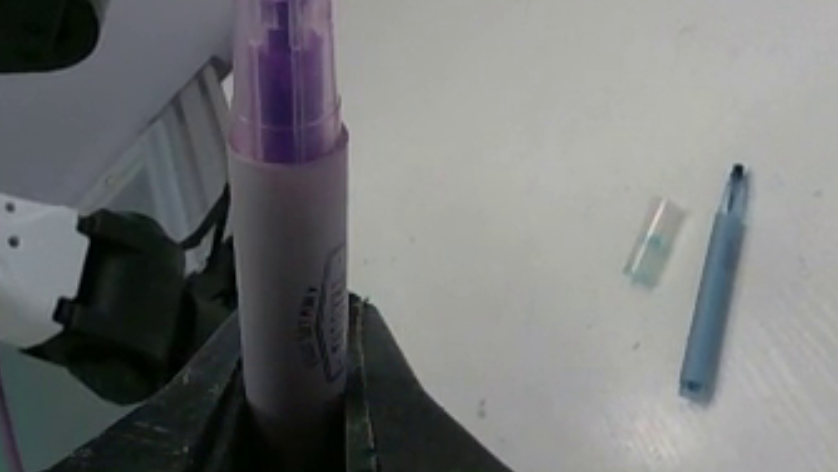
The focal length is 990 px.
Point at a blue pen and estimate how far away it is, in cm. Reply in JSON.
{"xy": [701, 367], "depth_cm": 40.6}
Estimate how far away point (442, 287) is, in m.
0.533
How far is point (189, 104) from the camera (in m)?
0.803
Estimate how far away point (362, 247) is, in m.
0.591
